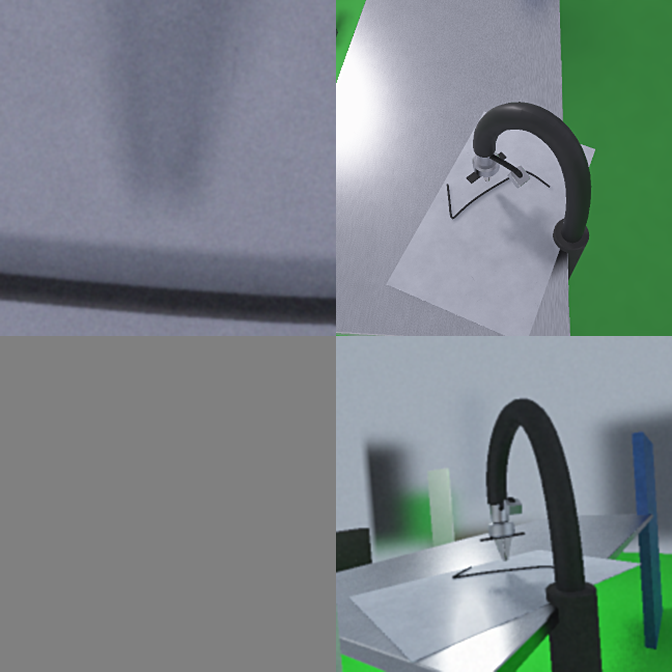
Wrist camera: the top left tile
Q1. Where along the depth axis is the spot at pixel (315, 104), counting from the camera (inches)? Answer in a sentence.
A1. Looking through the camera, the spot at pixel (315, 104) is about 6.2 inches away.

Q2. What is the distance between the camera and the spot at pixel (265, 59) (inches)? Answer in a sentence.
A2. The spot at pixel (265, 59) has a depth from the camera of 6.1 inches.

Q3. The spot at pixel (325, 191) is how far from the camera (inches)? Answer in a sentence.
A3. The spot at pixel (325, 191) has a depth from the camera of 6.5 inches.

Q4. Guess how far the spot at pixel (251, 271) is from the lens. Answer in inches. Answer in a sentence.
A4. The estimated depth of the spot at pixel (251, 271) from the camera is 6.7 inches.

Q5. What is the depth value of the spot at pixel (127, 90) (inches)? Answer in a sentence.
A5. The depth of the spot at pixel (127, 90) is 6.1 inches.

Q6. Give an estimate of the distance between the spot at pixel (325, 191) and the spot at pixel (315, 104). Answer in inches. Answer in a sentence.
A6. The Euclidean distance from the spot at pixel (325, 191) to the spot at pixel (315, 104) measures 0.7 inches.

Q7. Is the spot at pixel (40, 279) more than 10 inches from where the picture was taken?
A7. no

